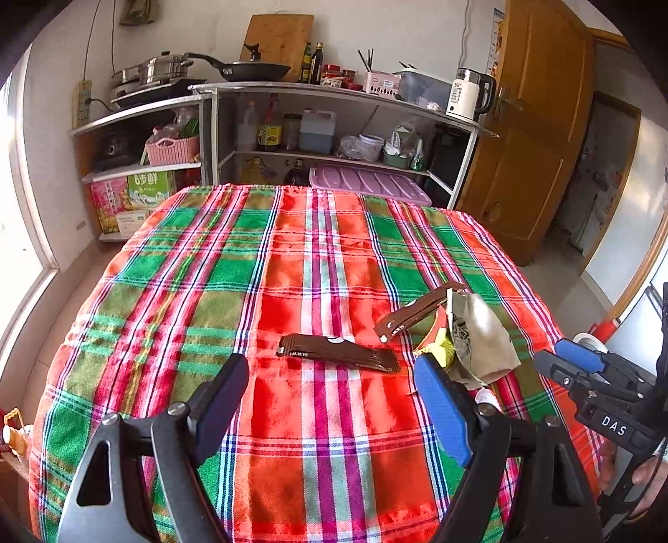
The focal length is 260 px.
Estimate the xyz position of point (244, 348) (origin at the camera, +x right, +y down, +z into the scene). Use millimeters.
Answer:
(-65, 46, 182)

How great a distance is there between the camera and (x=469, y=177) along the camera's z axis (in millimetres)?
1035

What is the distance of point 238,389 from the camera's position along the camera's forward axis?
9.2 cm

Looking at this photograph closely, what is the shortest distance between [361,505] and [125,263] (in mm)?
325

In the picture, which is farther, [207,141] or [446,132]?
[446,132]

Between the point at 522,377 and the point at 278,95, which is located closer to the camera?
the point at 522,377

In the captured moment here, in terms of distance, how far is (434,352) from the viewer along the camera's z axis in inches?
6.03

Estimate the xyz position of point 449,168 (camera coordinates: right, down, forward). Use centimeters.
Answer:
(57.5, -57.5, 104.7)

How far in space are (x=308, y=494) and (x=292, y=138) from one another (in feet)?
4.12

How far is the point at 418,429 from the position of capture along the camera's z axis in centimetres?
15.5

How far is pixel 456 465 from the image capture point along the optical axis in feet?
0.44

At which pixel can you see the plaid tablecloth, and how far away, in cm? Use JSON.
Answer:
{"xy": [317, 259], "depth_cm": 27.8}

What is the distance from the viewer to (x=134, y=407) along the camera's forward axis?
127 millimetres

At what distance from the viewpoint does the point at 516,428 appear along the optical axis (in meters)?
0.06

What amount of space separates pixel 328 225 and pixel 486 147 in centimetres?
109.7

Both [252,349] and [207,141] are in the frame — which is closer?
[252,349]

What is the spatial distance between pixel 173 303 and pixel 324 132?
1093mm

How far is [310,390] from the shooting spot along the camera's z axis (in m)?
0.17
